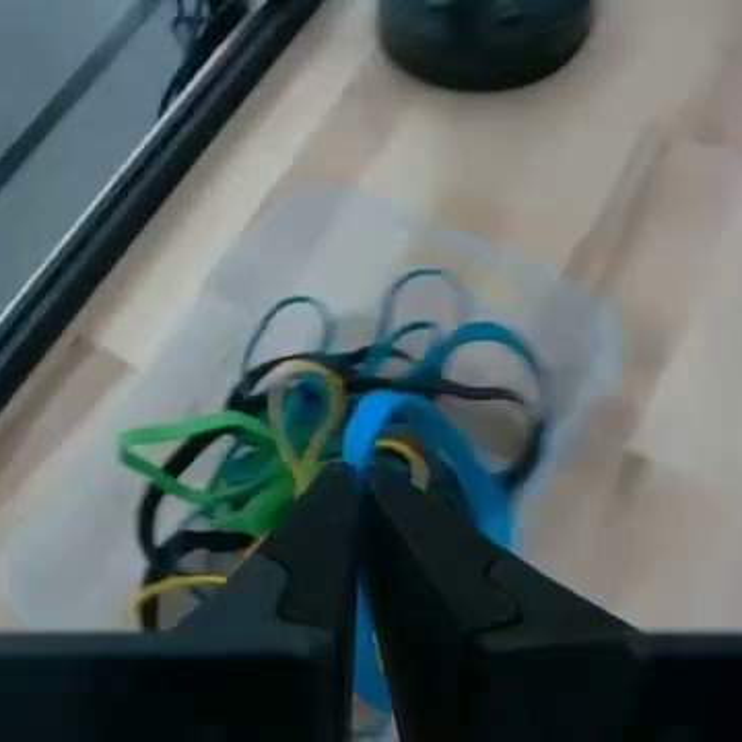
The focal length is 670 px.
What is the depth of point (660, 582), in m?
0.26
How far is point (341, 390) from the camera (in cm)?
26.0
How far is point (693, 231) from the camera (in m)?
0.32
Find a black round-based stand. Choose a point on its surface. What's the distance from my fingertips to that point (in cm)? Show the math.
Where the fingertips would meet: pixel (360, 494), depth ≈ 11.0 cm
Black round-based stand: pixel (473, 44), depth ≈ 36.2 cm
Forward = object depth - fingertip depth = 36.2 - 11.0 = 25.2 cm
Right of the fingertips ≈ 8.5 cm
Down from the fingertips ≈ -20.1 cm
Straight-line distance = √(forward² + right² + down²) = √(25.2² + 8.5² + (-20.1)²) = 33.3 cm
